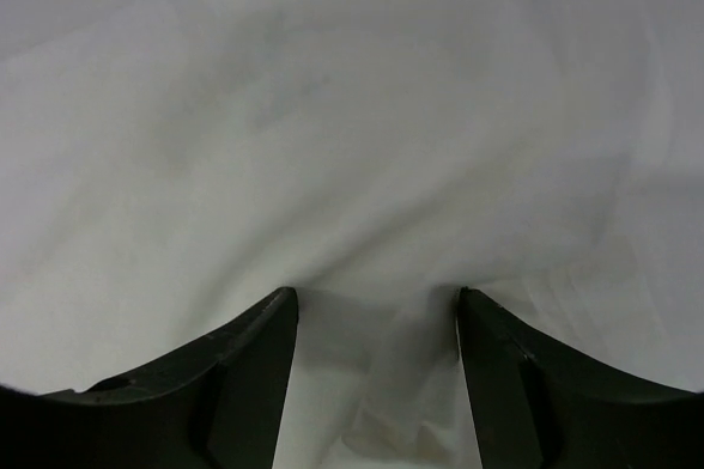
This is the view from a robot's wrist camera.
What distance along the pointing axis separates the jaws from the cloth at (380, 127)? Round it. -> 4 centimetres.
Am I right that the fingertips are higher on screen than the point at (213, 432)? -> Yes.
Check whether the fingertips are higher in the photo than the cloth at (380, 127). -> No.
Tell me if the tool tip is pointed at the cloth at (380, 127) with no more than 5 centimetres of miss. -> Yes.
